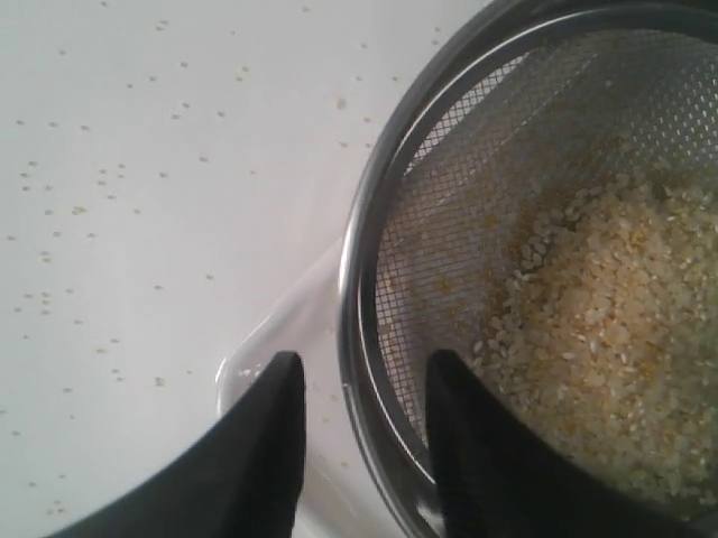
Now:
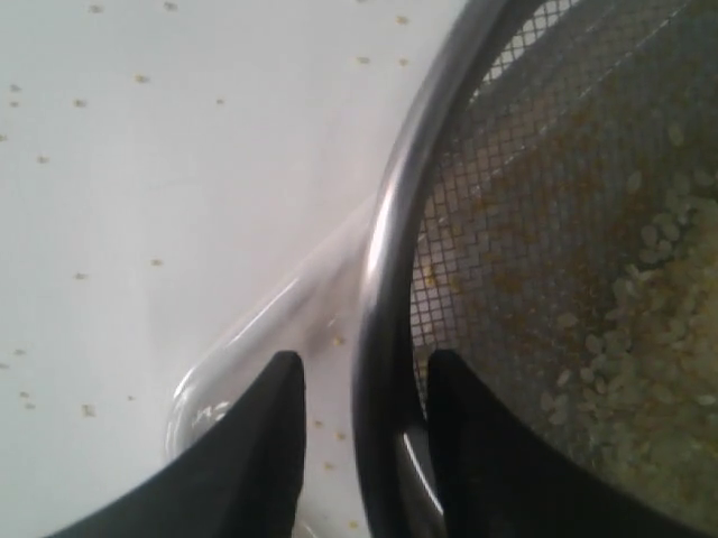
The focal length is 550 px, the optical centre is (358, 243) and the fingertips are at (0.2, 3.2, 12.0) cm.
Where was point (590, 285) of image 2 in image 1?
[495, 284]
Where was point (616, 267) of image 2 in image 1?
[509, 272]
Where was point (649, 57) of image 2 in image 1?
[522, 139]
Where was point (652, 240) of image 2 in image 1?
[528, 254]
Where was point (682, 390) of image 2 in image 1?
[554, 351]
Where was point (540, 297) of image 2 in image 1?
[463, 294]
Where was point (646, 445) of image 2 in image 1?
[537, 392]
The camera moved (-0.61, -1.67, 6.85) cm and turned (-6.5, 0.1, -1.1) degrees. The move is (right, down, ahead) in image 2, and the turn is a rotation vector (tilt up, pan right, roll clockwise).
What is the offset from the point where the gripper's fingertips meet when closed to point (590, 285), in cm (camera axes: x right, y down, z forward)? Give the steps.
Same point in image 1: (495, 284)
Lens distortion: small
Corrected for the turn = (495, 284) rotated by (6.5, -0.1, 1.1) degrees = (493, 224)
Shift in x = 493 - 590 = -97 px
Pixels from centre = 493 - 358 = 135 px
Depth = (focal length * move right - pixels from centre * move ahead) / shift = (550 * (-0.61) - 135 * 6.85) / (-97) = (-335.5 - 924.75) / (-97) = -1260.25 / (-97) = 13.0 cm
Right of the camera = (x - centre x) * depth / focal length = (590 - 358) * 13.0 / 550 = 5.5 cm
Down from the camera = (y - centre y) * depth / focal length = (285 - 243) * 13.0 / 550 = 1.0 cm
From the fingertips = (right, down, depth) - fingertips = (5.5, 1.0, 13.0) - (0.2, 3.2, 12.0) = (5.3, -2.2, 1.0) cm
Between the fingers? no
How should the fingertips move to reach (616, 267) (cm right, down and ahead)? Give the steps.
Same point in image 1: (509, 272)
Lens distortion: small
Corrected for the turn = (509, 272) rotated by (6.5, -0.1, 1.1) degrees = (508, 212)
Shift in x = 508 - 616 = -108 px
Pixels from centre = 508 - 358 = 150 px
Depth = (focal length * move right - pixels from centre * move ahead) / shift = (550 * (-0.61) - 150 * 6.85) / (-108) = (-335.5 - 1027.5) / (-108) = -1363 / (-108) = 12.6 cm
Right of the camera = (x - centre x) * depth / focal length = (616 - 358) * 12.6 / 550 = 5.9 cm
Down from the camera = (y - centre y) * depth / focal length = (267 - 243) * 12.6 / 550 = 0.5 cm
From the fingertips = (right, down, depth) - fingertips = (5.9, 0.5, 12.6) - (0.2, 3.2, 12.0) = (5.7, -2.7, 0.6) cm
Between the fingers? no
